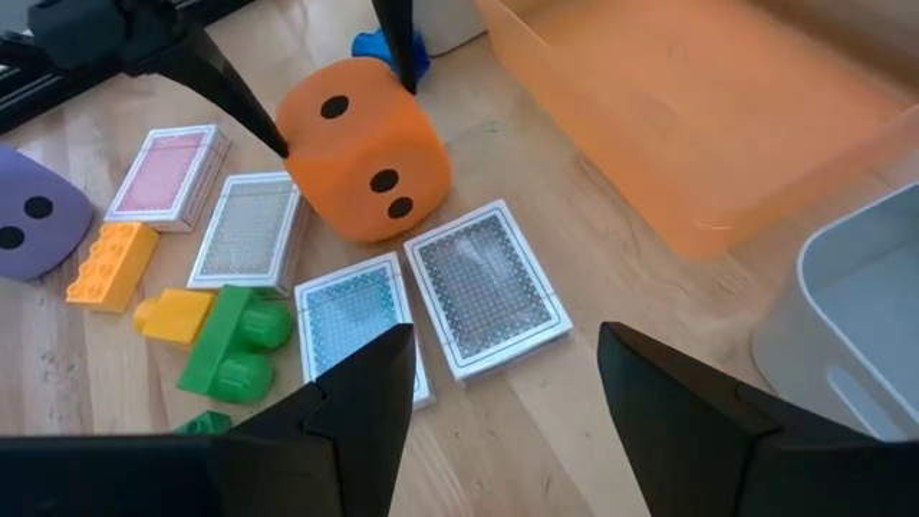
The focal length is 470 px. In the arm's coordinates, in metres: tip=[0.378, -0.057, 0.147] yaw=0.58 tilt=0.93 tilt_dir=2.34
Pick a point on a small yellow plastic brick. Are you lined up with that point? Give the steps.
Small yellow plastic brick: at (101, 292)
Where the gripper would land if it went straight down: (554, 447)
Gap right in the image: about -0.286 m
Gap up in the image: about 0.101 m
Image right, in the arm's axes = (cos(yaw), sin(yaw)) = (cos(0.58), sin(0.58)) = (0.836, 0.548)
Image up, in the arm's axes = (-sin(yaw), cos(yaw)) = (-0.548, 0.836)
Move = gap right * image right + gap up * image up = -0.286 * (0.836, 0.548) + 0.101 * (-0.548, 0.836) = (-0.294, -0.072) m
Target = tip + move = (0.378, -0.057) + (-0.294, -0.072) = (0.084, -0.129) m
Length of the move = sqrt((-0.294)^2 + (-0.072)^2) = 0.303 m
Lined up (within 0.02 m)? 0.303 >= 0.02, so no
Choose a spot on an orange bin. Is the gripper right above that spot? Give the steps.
Orange bin: at (707, 102)
Where the gripper would land if it went straight down: (554, 447)
Gap right in the image: about 0.121 m
Gap up in the image: about 0.209 m
Image right, in the arm's axes = (cos(yaw), sin(yaw)) = (cos(0.58), sin(0.58)) = (0.836, 0.548)
Image up, in the arm's axes = (-sin(yaw), cos(yaw)) = (-0.548, 0.836)
Move = gap right * image right + gap up * image up = 0.121 * (0.836, 0.548) + 0.209 * (-0.548, 0.836) = (-0.013, 0.241) m
Target = tip + move = (0.378, -0.057) + (-0.013, 0.241) = (0.365, 0.184) m
Length of the move = sqrt((-0.013)^2 + 0.241^2) = 0.241 m
Lined up (within 0.02 m)? 0.241 >= 0.02, so no
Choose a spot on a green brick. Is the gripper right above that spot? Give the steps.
Green brick: at (227, 374)
Where the gripper would land if it went straight down: (554, 447)
Gap right in the image: about -0.171 m
Gap up in the image: about 0.039 m
Image right, in the arm's axes = (cos(yaw), sin(yaw)) = (cos(0.58), sin(0.58)) = (0.836, 0.548)
Image up, in the arm's axes = (-sin(yaw), cos(yaw)) = (-0.548, 0.836)
Move = gap right * image right + gap up * image up = -0.171 * (0.836, 0.548) + 0.039 * (-0.548, 0.836) = (-0.164, -0.061) m
Target = tip + move = (0.378, -0.057) + (-0.164, -0.061) = (0.214, -0.118) m
Length of the move = sqrt((-0.164)^2 + (-0.061)^2) = 0.175 m
Lined up (within 0.02 m)? 0.175 >= 0.02, so no
